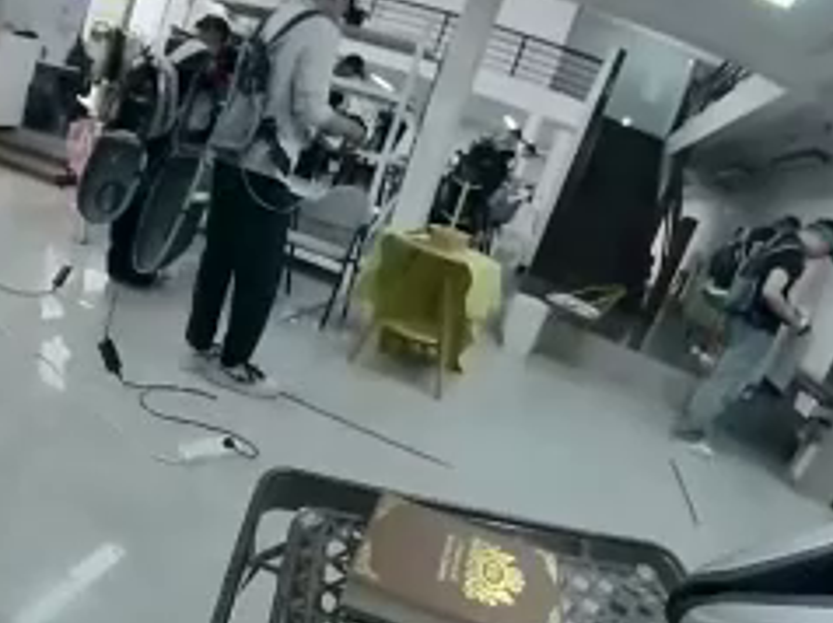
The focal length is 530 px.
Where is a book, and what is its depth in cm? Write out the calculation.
Position in the image: (432, 572)
Edge pixels: (359, 550), (560, 612)
Span in pixels = sqrt((560 - 359)^2 + (612 - 550)^2) = 210 px
Actual span: about 21.3 cm
Depth = focal length * actual span / span in pixels = 530 * 21.3 / 210 = 53.8 cm
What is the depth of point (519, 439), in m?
2.481
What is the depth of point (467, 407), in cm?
258.7
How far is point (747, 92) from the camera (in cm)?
390.8
